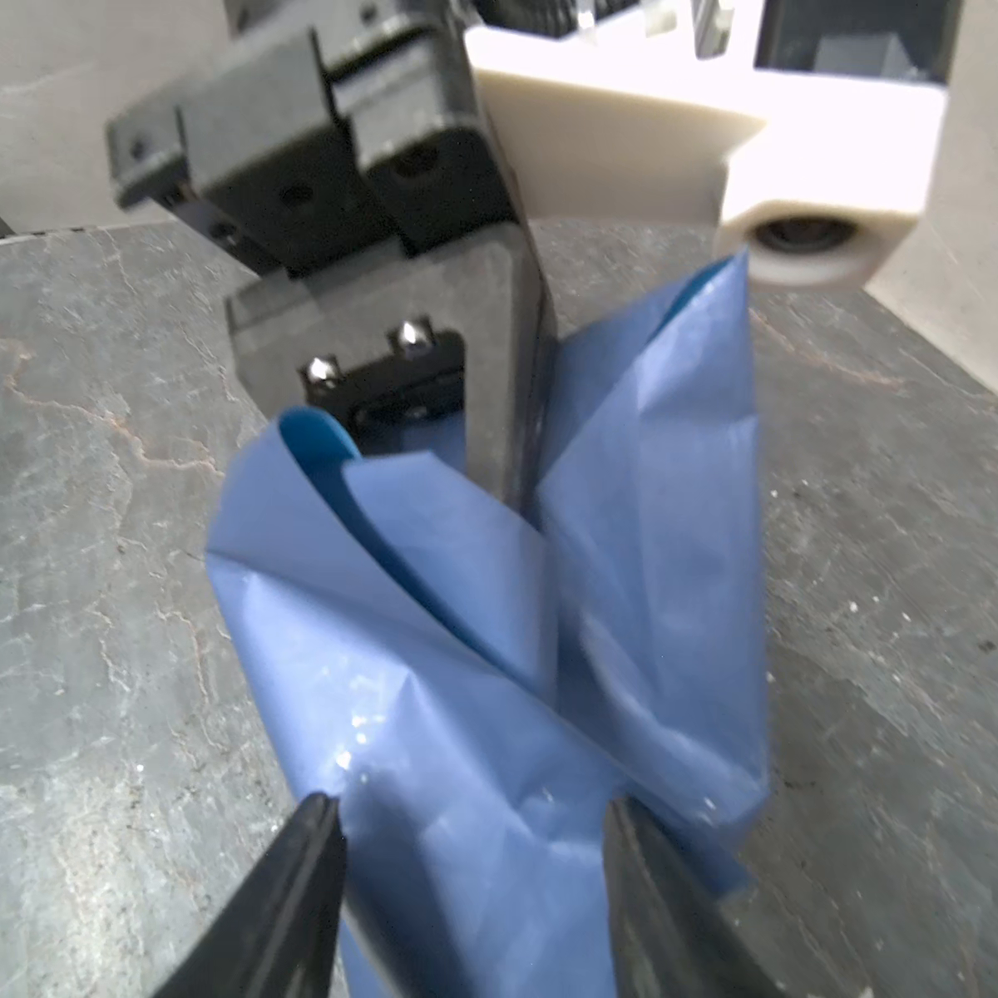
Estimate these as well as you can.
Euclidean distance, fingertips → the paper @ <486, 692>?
~0.023 m
